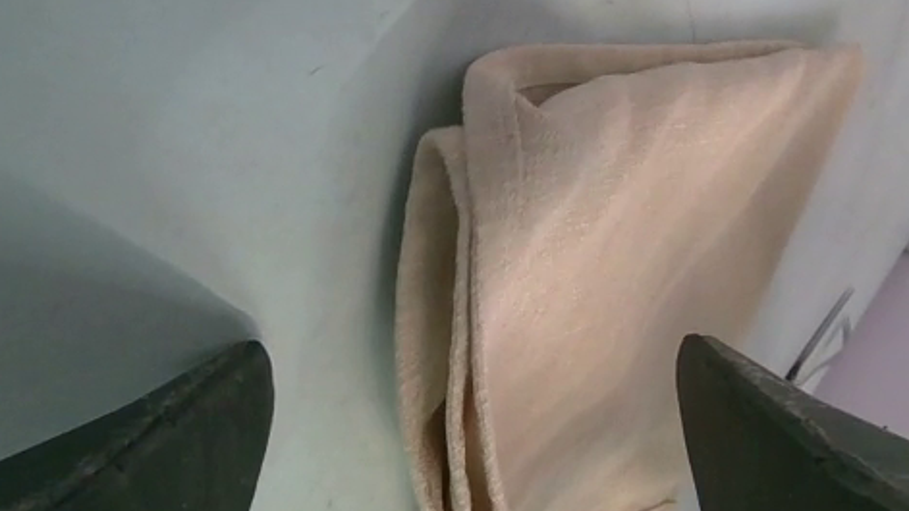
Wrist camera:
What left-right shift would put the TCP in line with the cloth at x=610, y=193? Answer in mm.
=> 34 right
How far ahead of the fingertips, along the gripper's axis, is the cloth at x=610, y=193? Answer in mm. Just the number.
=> 50
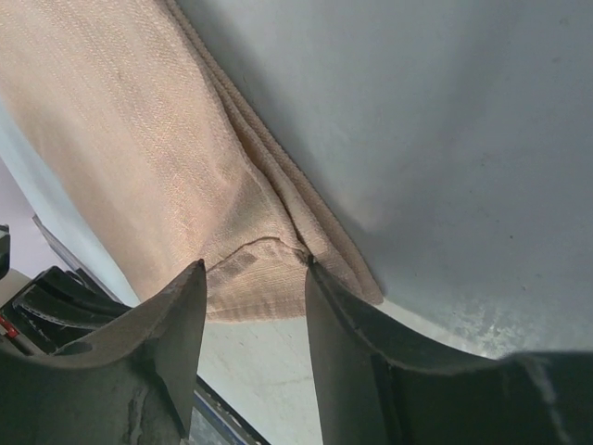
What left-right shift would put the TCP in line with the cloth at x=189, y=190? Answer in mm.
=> 30 left
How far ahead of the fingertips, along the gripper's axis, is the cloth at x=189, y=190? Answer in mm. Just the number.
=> 45
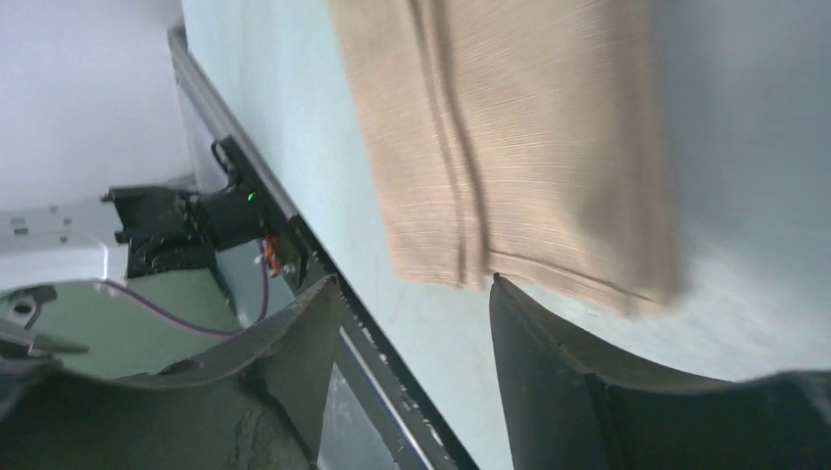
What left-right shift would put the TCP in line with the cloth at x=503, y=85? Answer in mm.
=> 37 right
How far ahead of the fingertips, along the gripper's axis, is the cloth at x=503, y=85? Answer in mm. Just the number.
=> 78
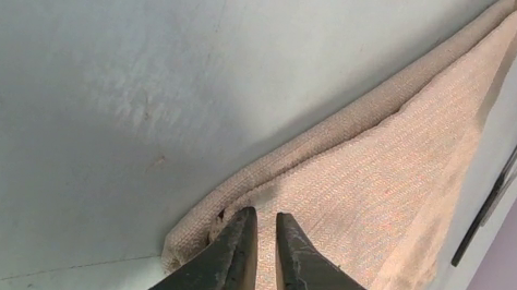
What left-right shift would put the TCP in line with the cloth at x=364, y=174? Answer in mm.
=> 46 right
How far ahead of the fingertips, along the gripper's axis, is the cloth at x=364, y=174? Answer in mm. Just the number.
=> 44
